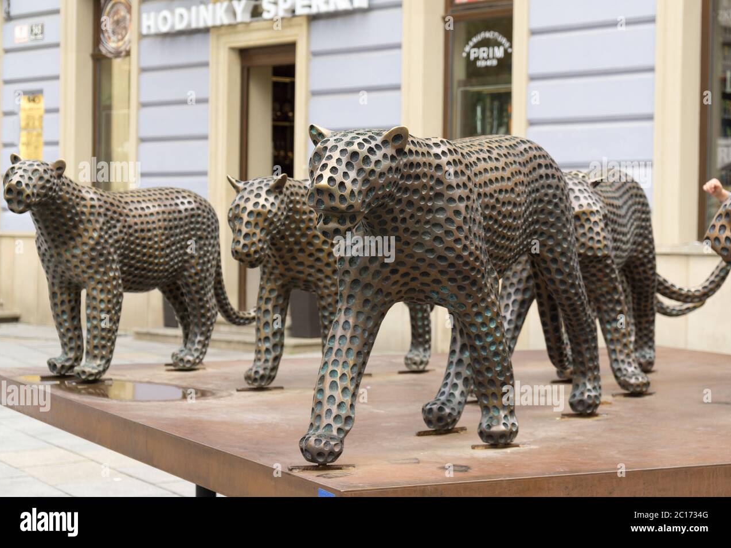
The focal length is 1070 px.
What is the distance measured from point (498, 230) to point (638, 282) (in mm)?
2228

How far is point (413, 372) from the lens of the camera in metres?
6.07

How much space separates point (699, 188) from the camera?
9.46 metres

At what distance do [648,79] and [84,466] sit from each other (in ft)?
19.1

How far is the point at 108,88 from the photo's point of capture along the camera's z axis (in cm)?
1491

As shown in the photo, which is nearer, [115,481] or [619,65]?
[115,481]

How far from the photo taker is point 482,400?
12.1 ft

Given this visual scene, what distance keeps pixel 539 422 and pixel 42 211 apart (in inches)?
97.2

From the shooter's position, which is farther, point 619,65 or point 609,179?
point 619,65

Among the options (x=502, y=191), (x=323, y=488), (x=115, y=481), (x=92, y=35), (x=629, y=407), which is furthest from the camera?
(x=92, y=35)

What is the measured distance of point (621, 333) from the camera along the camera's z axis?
15.8ft

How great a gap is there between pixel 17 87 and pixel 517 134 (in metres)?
8.55

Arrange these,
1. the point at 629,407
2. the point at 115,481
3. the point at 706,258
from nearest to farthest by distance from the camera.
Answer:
the point at 629,407 → the point at 115,481 → the point at 706,258

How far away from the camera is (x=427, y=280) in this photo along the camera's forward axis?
11.4 ft

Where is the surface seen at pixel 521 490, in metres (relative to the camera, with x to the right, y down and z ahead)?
(0.46, 0.64, 3.18)

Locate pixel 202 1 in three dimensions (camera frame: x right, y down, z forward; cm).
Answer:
(-201, -335, 1311)

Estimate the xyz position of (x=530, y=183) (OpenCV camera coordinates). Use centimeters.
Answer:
(63, -34, 404)

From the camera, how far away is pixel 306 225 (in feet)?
17.0

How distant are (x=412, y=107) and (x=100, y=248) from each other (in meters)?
6.53

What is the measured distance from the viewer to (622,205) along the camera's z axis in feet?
17.1

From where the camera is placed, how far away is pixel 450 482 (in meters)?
3.12

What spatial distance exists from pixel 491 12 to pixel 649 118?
8.04 feet
